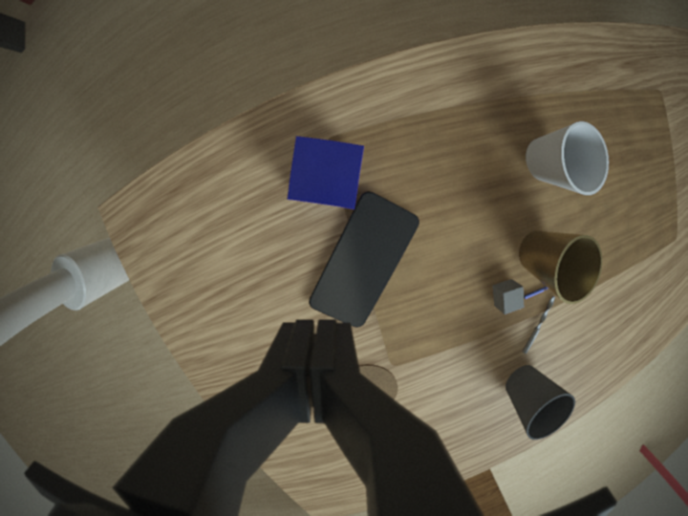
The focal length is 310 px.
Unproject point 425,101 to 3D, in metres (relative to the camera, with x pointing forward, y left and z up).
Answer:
(0.314, -0.094, 0.180)

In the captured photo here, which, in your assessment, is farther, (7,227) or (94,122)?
(7,227)

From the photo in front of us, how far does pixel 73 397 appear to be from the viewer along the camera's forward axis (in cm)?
116.5

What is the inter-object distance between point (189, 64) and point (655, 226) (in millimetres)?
1342

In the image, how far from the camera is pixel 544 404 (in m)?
0.312

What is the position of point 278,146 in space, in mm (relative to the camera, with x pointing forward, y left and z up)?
(323, 73, 124)

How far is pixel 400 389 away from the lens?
0.408 meters

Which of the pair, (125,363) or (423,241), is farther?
(125,363)

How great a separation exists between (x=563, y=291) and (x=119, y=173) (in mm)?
1292

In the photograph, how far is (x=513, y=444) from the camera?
0.460 metres

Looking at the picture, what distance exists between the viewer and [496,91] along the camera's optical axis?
31.0 cm

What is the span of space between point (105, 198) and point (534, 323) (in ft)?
4.422

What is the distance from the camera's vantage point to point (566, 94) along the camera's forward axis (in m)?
0.306

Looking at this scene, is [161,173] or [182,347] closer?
[161,173]

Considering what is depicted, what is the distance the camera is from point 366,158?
12.91 inches

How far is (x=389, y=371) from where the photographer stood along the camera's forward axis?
0.398 m

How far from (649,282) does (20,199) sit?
88.81 inches
